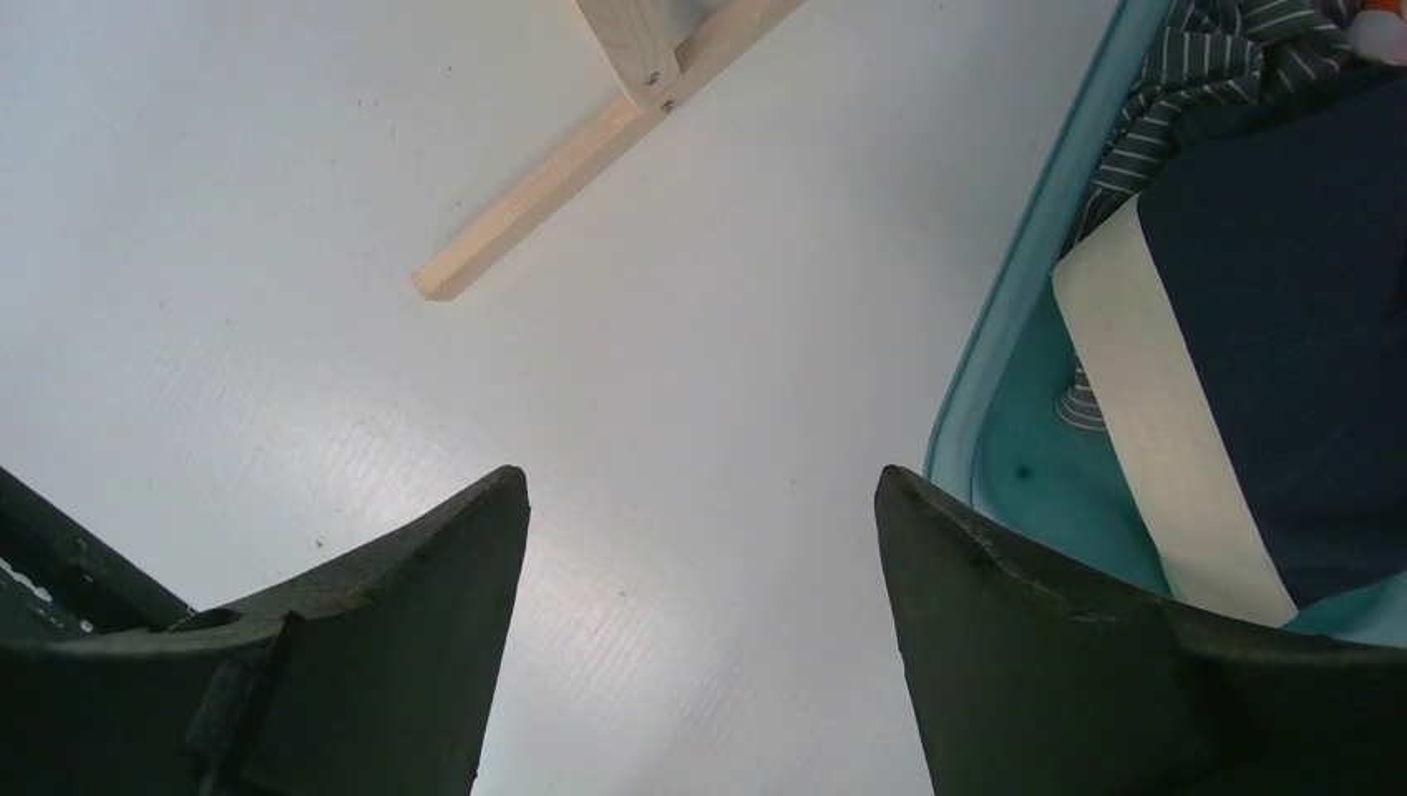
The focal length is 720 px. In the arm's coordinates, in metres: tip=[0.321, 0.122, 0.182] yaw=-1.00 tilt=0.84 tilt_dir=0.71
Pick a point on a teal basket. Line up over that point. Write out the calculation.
Teal basket: pixel (1027, 468)
Spot straight below the gripper: (761, 413)
Offset right in the picture ≈ 0.113 m
Offset up in the picture ≈ -0.022 m
Picture right, in the arm's axes = (cos(yaw), sin(yaw)) = (cos(-1.00), sin(-1.00)) = (0.540, -0.841)
Picture up, in the arm's axes = (-sin(yaw), cos(yaw)) = (0.841, 0.540)
Move = offset right × picture right + offset up × picture up = 0.113 × (0.540, -0.841) + (-0.022) × (0.841, 0.540) = (0.043, -0.107) m
Goal = tip + move = (0.321, 0.122) + (0.043, -0.107) = (0.364, 0.015) m
Length of the move = √(0.043² + (-0.107)²) = 0.115 m
Lined up before the move (within 0.02 m)? 0.115 ≥ 0.02, so no
